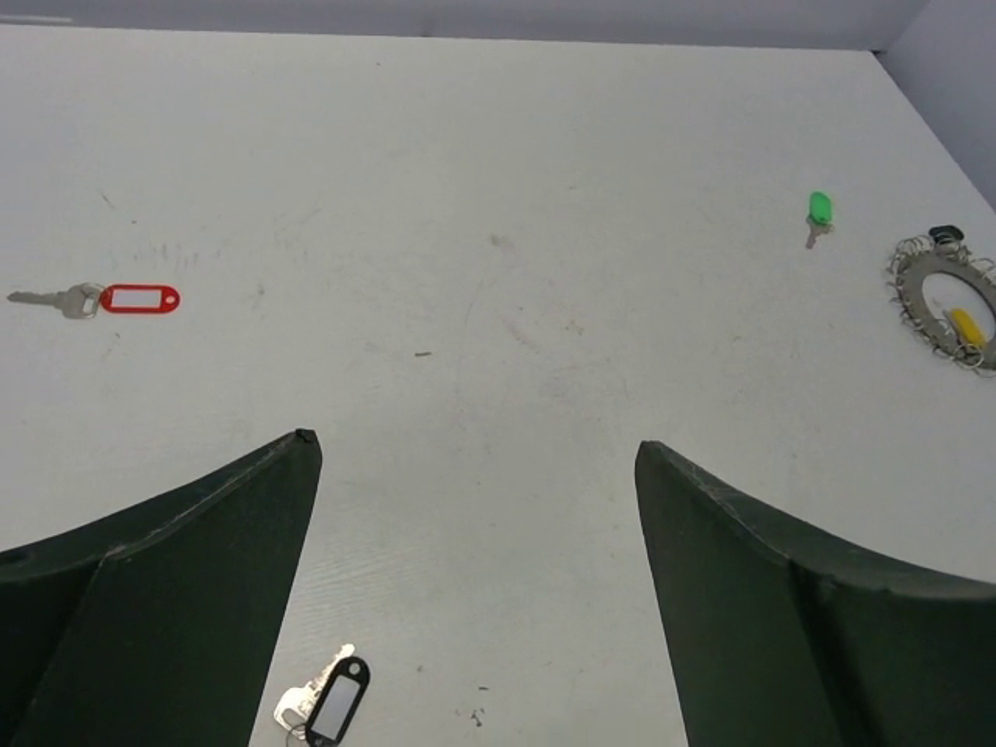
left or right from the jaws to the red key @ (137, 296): Left
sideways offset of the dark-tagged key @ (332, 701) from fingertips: 3.3 in left
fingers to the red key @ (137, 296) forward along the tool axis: 8.8 in
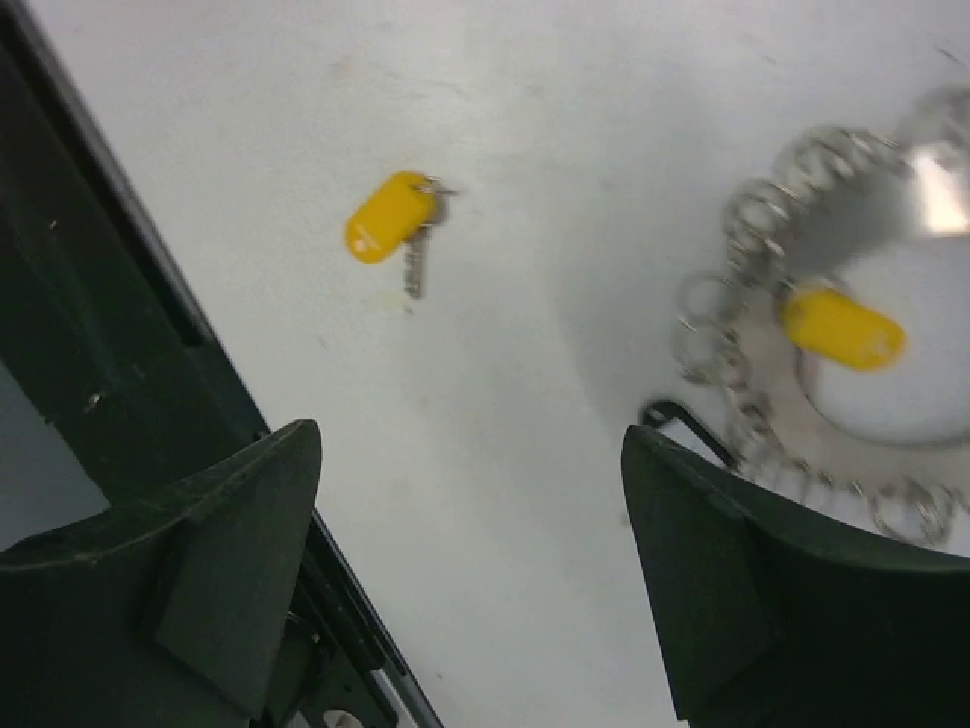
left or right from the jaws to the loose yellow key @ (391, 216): Left
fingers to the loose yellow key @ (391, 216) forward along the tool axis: 4.8 in
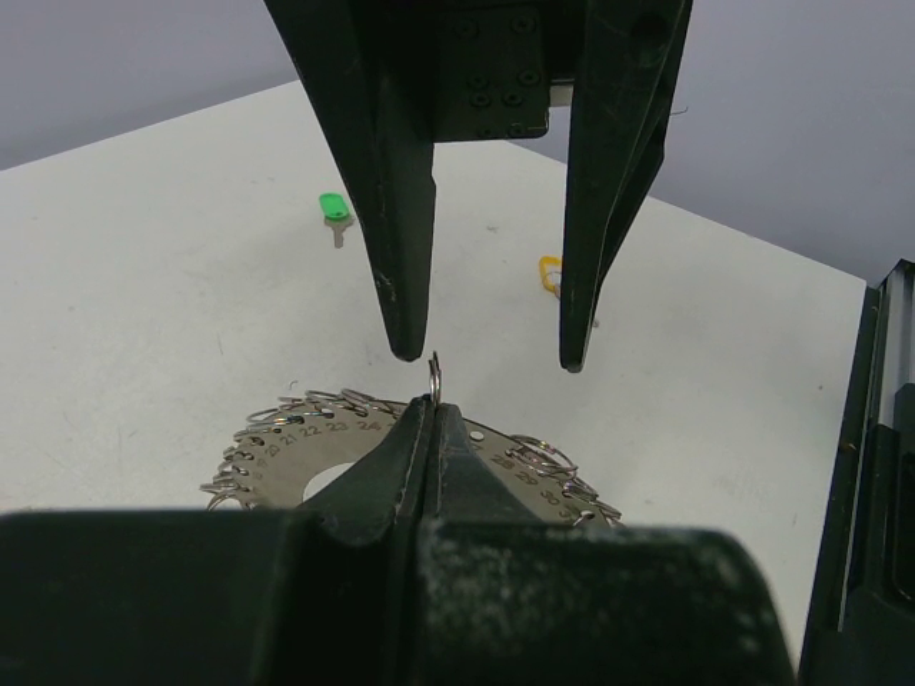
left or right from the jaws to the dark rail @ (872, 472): Right
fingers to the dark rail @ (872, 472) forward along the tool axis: 3.6 in
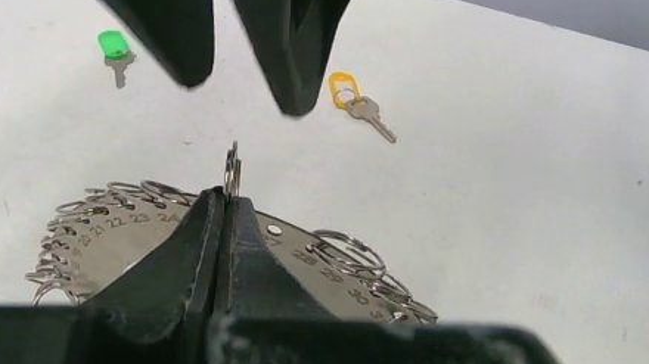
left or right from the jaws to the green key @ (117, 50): Left
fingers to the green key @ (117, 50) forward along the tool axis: 11.9 in
